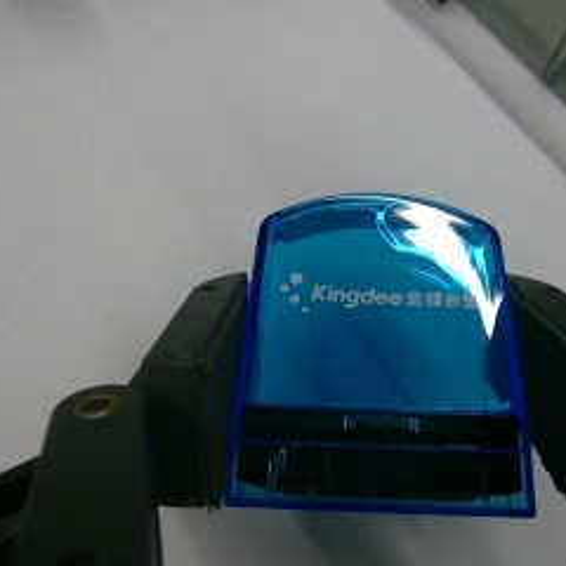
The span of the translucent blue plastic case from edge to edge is 43 mm.
